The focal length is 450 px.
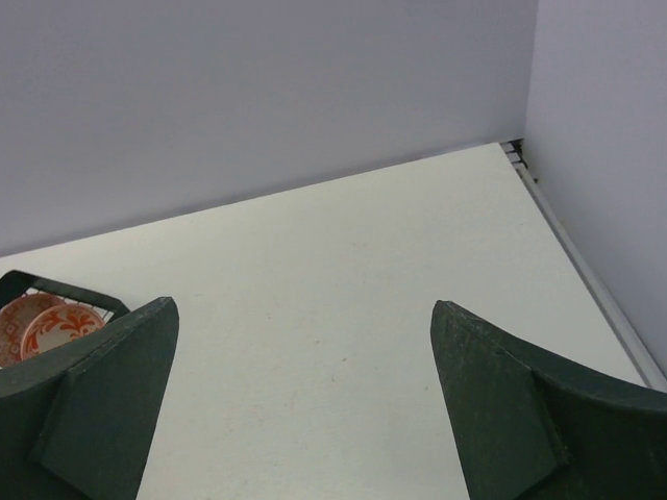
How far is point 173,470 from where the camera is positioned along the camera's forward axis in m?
0.522

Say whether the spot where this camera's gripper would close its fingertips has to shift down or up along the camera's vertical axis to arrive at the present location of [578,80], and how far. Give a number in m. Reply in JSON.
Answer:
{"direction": "up", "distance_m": 0.232}

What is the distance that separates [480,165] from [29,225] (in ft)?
2.757

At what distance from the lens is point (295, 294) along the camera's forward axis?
2.172 ft

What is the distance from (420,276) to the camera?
2.092ft

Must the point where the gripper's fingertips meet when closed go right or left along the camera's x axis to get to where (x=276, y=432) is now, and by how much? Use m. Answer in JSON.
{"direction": "left", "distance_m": 0.057}

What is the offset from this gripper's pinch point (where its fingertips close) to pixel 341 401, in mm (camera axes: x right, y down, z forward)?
(19, 162, 389)

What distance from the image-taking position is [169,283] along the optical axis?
0.730 metres

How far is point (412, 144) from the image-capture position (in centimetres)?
79.1

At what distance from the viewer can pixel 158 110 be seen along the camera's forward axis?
69.5cm

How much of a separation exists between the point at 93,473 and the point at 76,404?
1.8 cm

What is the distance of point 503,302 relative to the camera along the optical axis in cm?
58.2

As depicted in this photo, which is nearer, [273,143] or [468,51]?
[468,51]

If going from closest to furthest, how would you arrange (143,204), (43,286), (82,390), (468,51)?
(82,390)
(468,51)
(43,286)
(143,204)

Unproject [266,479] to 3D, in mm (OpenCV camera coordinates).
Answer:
(-75, 254, 495)

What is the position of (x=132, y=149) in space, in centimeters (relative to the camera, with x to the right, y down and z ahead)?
(-33.7, -16.9, 74.0)

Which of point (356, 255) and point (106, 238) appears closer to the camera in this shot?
point (356, 255)

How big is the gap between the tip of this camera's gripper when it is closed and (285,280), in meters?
0.539

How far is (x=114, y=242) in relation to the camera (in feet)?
2.734

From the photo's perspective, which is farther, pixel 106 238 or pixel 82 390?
pixel 106 238

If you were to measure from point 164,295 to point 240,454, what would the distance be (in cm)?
30.5

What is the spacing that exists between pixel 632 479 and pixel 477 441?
0.050 meters

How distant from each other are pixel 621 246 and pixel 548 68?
0.891 ft

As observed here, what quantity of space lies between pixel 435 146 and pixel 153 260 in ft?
1.739

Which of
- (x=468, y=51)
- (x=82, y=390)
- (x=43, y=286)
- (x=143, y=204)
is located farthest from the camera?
(x=143, y=204)

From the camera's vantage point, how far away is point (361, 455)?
492mm

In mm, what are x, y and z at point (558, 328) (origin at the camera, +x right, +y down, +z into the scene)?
(264, 93, 544)
